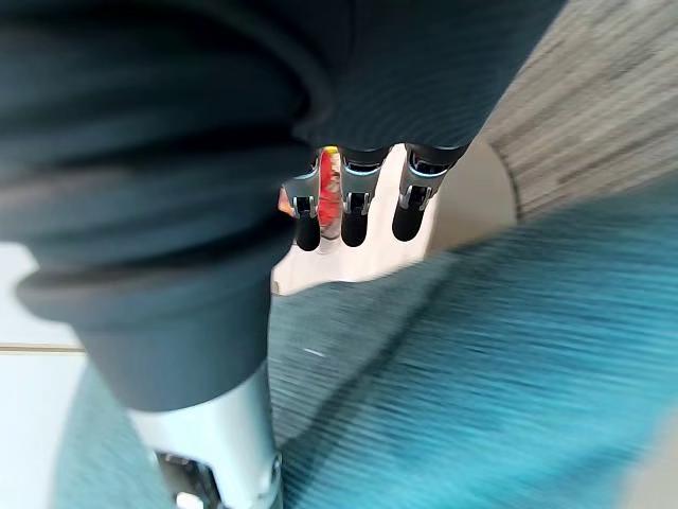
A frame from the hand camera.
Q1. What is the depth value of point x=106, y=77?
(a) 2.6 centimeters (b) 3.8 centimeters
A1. b

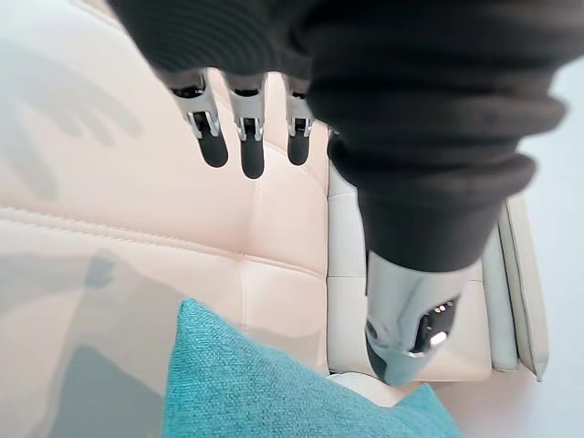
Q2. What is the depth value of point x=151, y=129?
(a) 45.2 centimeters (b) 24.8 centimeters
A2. b

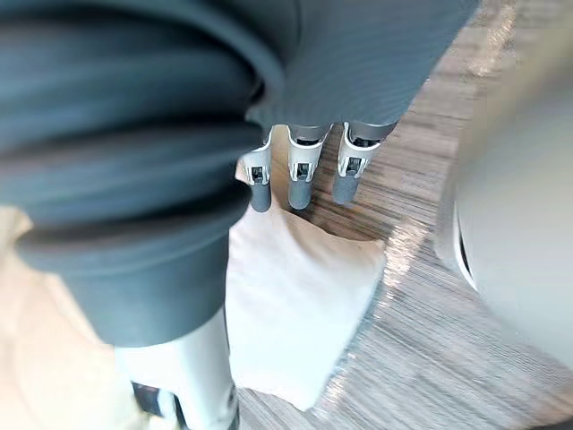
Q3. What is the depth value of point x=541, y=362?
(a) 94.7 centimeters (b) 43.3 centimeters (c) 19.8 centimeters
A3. b

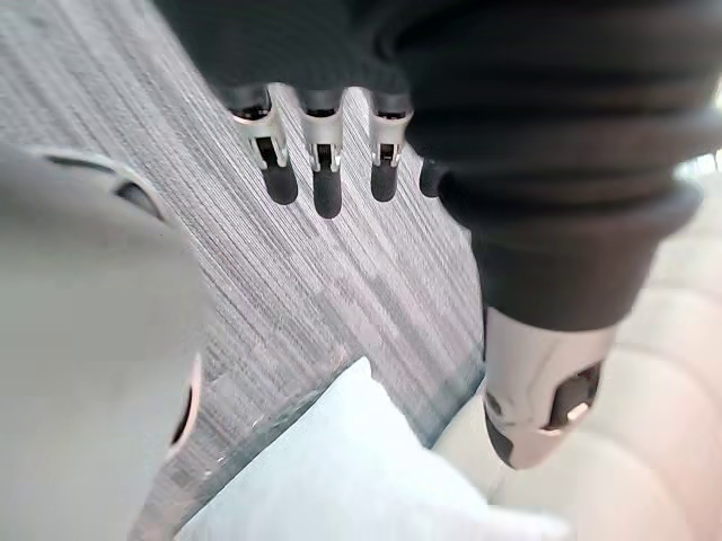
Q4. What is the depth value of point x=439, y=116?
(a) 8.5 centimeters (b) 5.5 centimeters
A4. b

